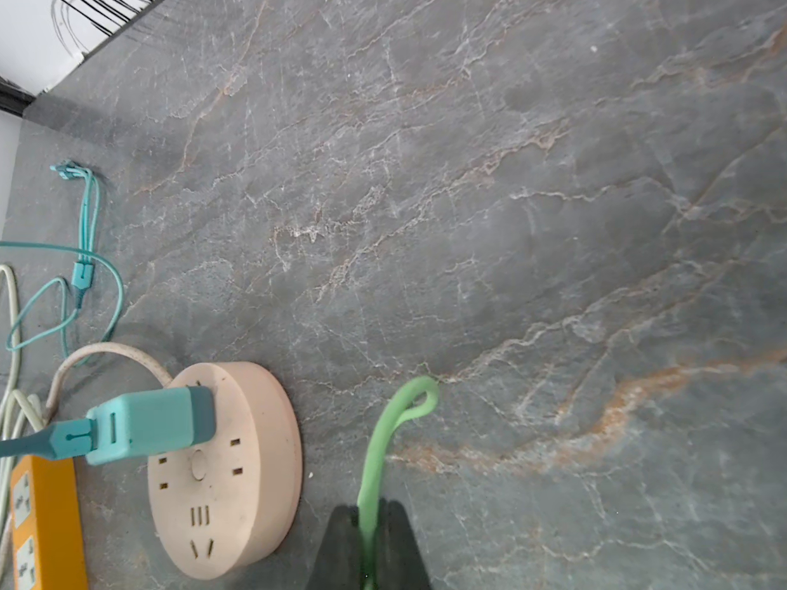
If the teal cube-shaped plug adapter were knocked straight sideways toward the closer of the photo's left and right edges, which edge would it head for, left or right?
left

Suppose a haze effect is added that grows stronger toward the bottom of the picture; which of the teal cube-shaped plug adapter or the orange rectangular power strip at (x=49, y=557) looks hazier?
the orange rectangular power strip

Does the round pink power strip at (x=227, y=485) fall inside the right half of the frame?
no

Pulled directly away from the camera, would the round pink power strip at (x=227, y=485) lead the way ahead of the orange rectangular power strip at (x=49, y=557)?
no

Pushing a blind up over this picture from the bottom, which disappears first: the teal cube-shaped plug adapter or the orange rectangular power strip at (x=49, y=557)?
the orange rectangular power strip

If a lamp at the camera lit two equally pale objects, which would get less light, the orange rectangular power strip at (x=49, y=557) or the teal cube-shaped plug adapter?
the orange rectangular power strip

